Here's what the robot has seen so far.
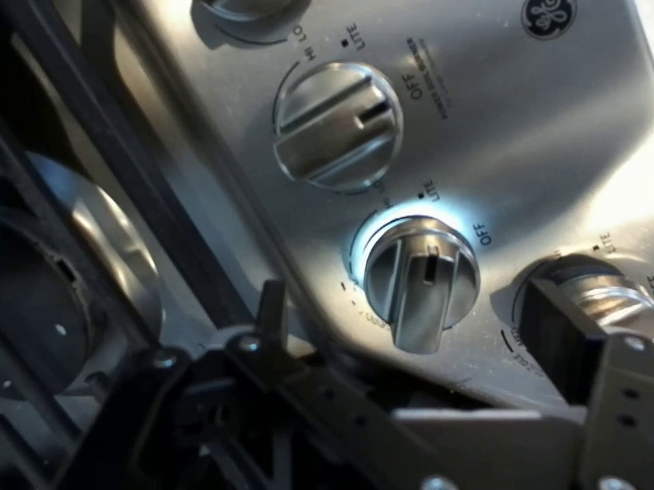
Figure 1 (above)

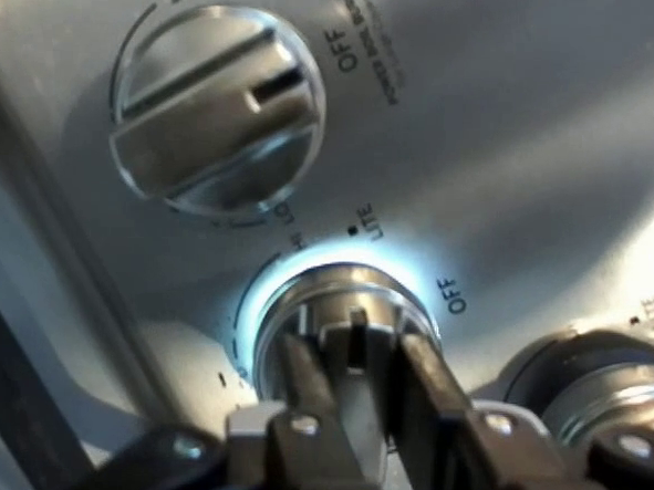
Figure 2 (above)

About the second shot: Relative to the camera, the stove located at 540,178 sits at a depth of 8 in.
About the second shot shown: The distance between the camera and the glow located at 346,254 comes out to 8 in.
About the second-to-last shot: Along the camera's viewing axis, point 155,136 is 9 in out.
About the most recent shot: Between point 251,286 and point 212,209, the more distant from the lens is point 251,286.
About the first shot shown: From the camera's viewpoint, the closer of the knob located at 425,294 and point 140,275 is the knob located at 425,294.
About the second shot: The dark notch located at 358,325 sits 7 in from the camera.
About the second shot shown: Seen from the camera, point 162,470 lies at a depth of 4 in.
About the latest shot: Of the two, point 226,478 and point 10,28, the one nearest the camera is point 226,478.
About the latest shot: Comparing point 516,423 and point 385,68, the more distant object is point 385,68.
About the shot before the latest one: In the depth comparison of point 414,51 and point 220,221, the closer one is point 414,51.
